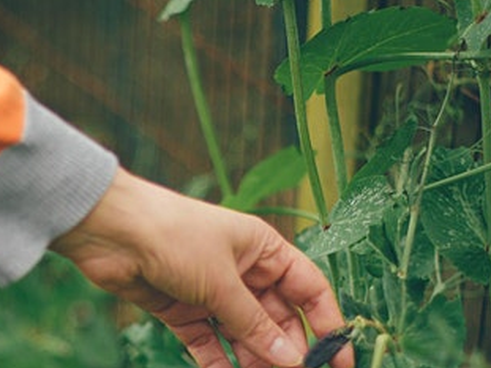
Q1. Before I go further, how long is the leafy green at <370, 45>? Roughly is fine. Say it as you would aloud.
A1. eleven centimetres

